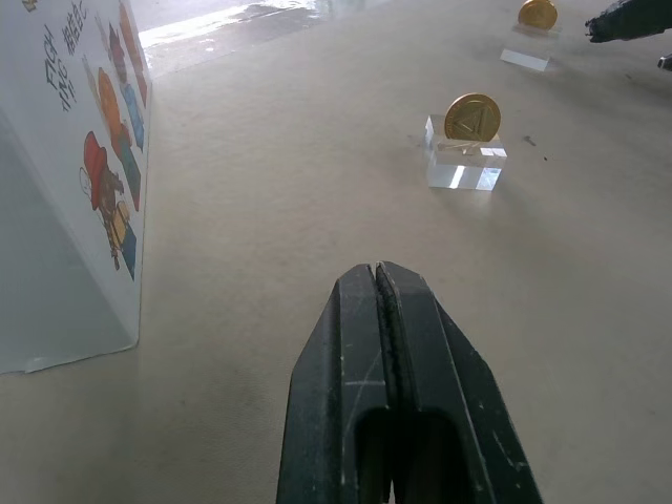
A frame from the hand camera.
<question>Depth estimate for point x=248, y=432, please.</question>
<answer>That's 11.6 cm.</answer>
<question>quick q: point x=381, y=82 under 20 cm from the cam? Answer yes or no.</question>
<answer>no</answer>
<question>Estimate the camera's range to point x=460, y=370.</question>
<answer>About 6.4 cm.</answer>
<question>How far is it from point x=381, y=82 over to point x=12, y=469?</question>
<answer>I'd say 26.0 cm.</answer>
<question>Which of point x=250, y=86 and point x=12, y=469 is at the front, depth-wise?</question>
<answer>Closer: point x=12, y=469</answer>
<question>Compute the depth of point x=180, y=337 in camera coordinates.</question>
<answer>13.6 cm or so.</answer>
